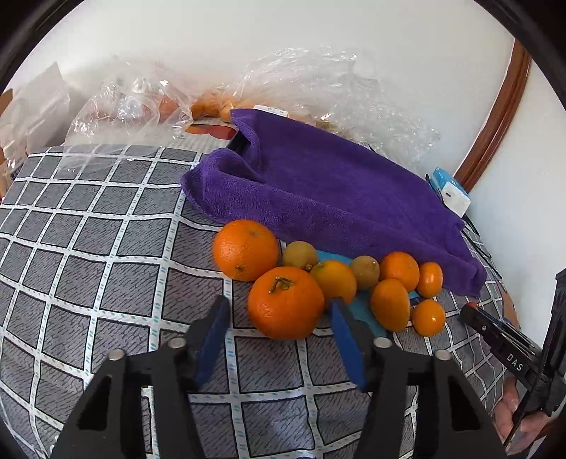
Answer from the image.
Not the pixel distance, the real one: how far is the large orange at [286, 300] from the grey checked cover at [107, 263]?
=> 11.7 centimetres
How wide do my fingers need to spread to hold the large orange at [286, 300]?
=> 4.0 centimetres
From the camera, how far is the large orange at [286, 300]?
=> 10.3 centimetres
For this image, determine the depth of the purple towel.
=> 23.0 centimetres
